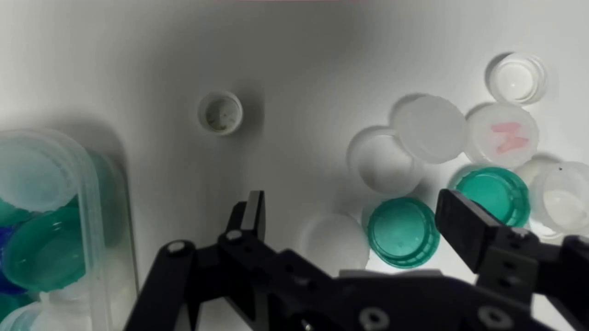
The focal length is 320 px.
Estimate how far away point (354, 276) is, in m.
0.089
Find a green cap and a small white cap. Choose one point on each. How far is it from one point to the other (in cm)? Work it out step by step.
Green cap: pixel (43, 248), depth ≈ 15.5 cm
Small white cap: pixel (504, 136), depth ≈ 18.2 cm
Gap in the image plane ≈ 25.2 cm
Depth gap = 18.2 - 15.5 = 2.7 cm
Distance = √(gap in the image plane² + depth gap²) = √(25.2² + 2.7²) = 25.3 cm
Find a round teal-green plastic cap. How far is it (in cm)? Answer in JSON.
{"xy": [491, 185], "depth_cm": 18.8}
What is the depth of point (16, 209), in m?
0.175
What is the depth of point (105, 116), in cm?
19.6
